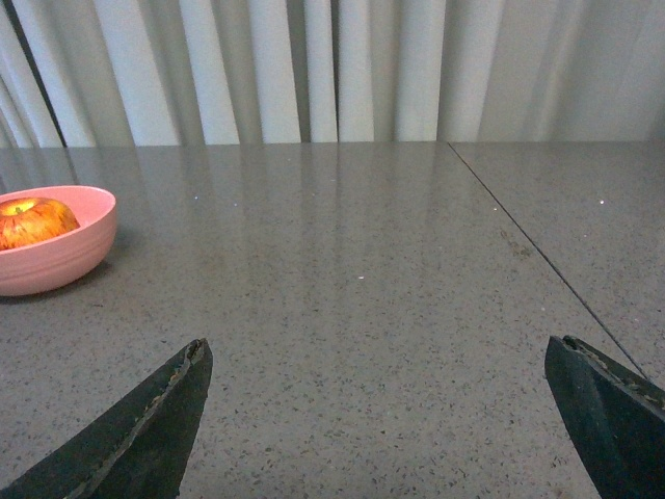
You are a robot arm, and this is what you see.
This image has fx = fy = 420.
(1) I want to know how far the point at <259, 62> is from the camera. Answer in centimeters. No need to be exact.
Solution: In this image, the depth of the point at <259, 62> is roughly 66 cm.
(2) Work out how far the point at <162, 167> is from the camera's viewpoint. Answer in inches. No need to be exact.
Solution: The point at <162, 167> has a depth from the camera of 24 in.
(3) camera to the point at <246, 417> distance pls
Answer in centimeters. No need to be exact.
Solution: The depth of the point at <246, 417> is 23 cm.
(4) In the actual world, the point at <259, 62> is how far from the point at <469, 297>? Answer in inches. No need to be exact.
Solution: The segment joining the point at <259, 62> and the point at <469, 297> has a length of 21 in.
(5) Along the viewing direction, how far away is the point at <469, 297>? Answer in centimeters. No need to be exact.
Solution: In this image, the depth of the point at <469, 297> is roughly 32 cm.
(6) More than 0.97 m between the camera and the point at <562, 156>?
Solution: Nope
